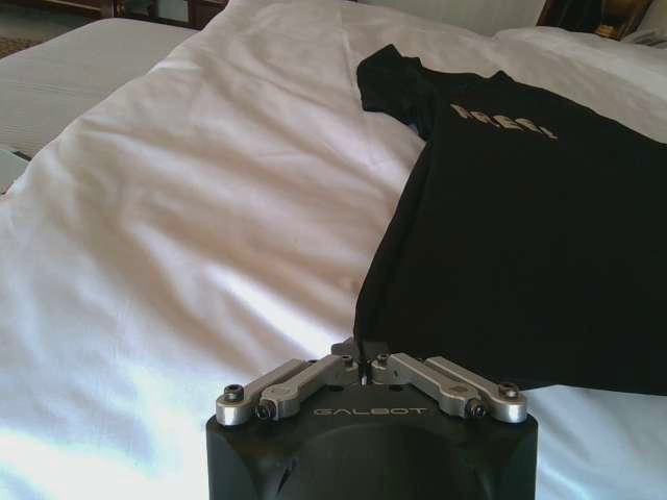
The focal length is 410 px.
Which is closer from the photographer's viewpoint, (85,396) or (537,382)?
(85,396)

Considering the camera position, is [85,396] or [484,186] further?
[484,186]

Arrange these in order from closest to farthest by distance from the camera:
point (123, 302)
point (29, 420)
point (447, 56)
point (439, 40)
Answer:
point (29, 420) < point (123, 302) < point (447, 56) < point (439, 40)

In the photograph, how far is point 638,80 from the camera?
107.7cm

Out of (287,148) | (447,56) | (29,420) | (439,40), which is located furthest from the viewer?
(439,40)

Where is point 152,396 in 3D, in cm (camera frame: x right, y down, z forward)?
(-9.2, 7.0, 20.4)

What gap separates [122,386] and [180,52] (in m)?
0.576

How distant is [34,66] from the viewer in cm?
93.3

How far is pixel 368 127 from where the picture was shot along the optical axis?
469 millimetres

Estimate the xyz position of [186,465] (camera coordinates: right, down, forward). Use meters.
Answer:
(-0.069, 0.096, 0.188)

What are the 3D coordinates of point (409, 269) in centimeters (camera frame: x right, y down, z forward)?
(5.3, 1.0, 30.0)

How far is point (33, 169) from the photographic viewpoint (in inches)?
12.68

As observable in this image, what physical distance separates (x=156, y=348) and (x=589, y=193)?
1.406ft

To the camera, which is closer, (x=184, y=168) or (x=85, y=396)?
(x=85, y=396)

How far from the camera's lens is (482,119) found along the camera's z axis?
529mm

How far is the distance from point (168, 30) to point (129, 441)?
1.560 metres

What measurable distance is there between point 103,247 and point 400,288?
20.0cm

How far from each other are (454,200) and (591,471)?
0.737 ft

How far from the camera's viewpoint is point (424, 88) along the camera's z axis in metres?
0.568

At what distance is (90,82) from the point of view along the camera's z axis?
917 mm

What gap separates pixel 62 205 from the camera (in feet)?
0.956

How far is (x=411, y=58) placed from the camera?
2.251 ft

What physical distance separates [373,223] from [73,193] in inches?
9.07
